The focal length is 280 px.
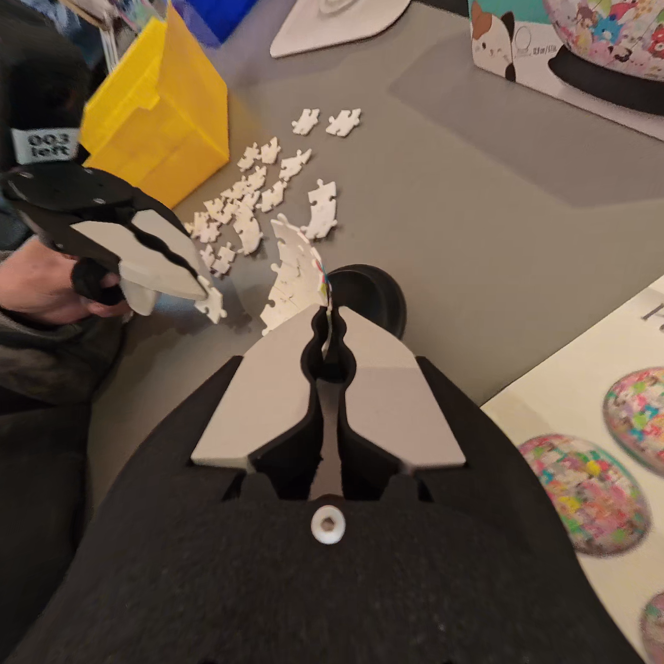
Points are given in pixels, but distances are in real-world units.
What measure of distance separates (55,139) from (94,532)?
0.889 ft

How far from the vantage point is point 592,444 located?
4.80 inches

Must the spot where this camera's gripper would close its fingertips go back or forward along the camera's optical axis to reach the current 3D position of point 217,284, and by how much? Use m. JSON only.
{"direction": "forward", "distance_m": 0.161}

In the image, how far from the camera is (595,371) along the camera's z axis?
129mm

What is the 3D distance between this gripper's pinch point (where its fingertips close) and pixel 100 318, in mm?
320

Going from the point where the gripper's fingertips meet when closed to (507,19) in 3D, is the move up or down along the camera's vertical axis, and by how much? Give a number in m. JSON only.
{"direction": "up", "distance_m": 0.179}

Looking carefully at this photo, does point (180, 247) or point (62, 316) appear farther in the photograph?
point (62, 316)

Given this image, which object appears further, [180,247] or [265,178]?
[265,178]

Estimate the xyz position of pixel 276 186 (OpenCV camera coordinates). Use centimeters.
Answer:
(-5.9, -15.5, 29.6)

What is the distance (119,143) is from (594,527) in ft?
1.652

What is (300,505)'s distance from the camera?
5.2 centimetres

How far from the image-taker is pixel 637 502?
111 millimetres

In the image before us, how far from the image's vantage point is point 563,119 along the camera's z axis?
6.72 inches

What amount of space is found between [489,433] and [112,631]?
78 millimetres

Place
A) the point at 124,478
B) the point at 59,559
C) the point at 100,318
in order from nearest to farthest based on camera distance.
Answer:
1. the point at 124,478
2. the point at 59,559
3. the point at 100,318

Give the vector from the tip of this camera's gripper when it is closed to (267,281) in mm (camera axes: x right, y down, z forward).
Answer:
(-61, -37, 121)

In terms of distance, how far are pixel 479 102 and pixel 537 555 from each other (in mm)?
269

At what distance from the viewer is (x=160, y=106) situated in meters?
0.297

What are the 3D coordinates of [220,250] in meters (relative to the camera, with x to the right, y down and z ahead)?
(-0.126, -0.092, 0.315)

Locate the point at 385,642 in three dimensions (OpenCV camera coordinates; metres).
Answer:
(0.007, 0.042, 0.038)

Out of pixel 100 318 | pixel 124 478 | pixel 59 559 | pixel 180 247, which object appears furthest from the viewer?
pixel 100 318

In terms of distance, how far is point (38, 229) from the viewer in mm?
177

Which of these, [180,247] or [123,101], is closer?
[180,247]

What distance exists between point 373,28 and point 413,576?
0.434 metres

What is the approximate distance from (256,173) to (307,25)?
228 millimetres

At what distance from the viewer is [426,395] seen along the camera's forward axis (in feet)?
0.263

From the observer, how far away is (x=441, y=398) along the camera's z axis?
0.260ft
